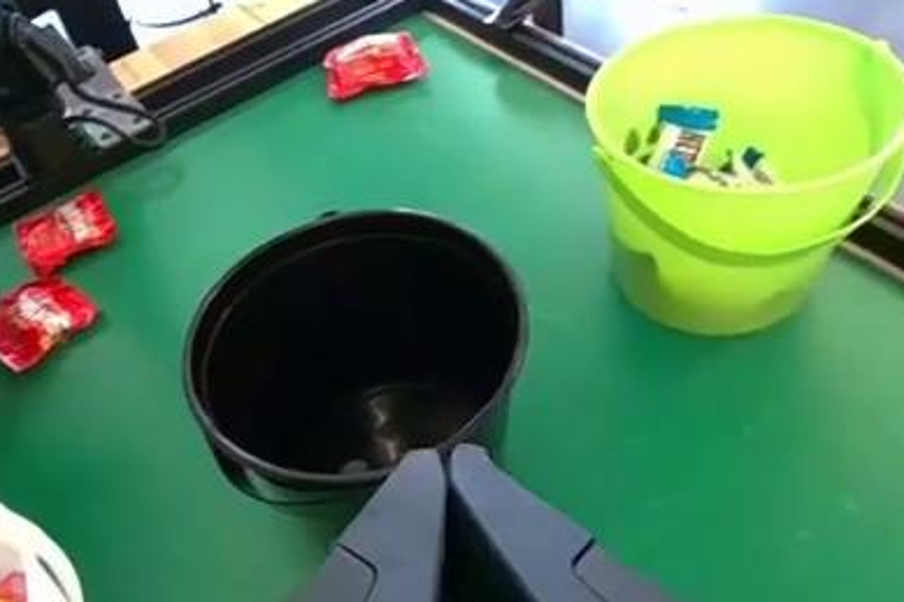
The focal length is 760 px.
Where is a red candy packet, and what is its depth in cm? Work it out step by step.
Pixel: (375, 61)
Edge pixels: (328, 74), (418, 50)
Size in pixels = sqrt((418 - 328)^2 + (74 - 50)^2) = 93 px
Physical size: about 8.0 cm
Depth = focal length * physical size / size in pixels = 760 * 8.0 / 93 = 65.4 cm
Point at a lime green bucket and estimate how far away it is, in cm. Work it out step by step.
Pixel: (805, 82)
Edge pixels: (738, 18), (789, 313)
Size in pixels = sqrt((789 - 738)^2 + (313 - 18)^2) = 299 px
Physical size: about 16.3 cm
Depth = focal length * physical size / size in pixels = 760 * 16.3 / 299 = 41.4 cm
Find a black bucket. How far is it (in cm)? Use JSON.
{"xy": [359, 328], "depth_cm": 39.8}
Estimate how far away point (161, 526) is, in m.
0.406
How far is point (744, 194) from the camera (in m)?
0.322
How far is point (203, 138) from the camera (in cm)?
64.5
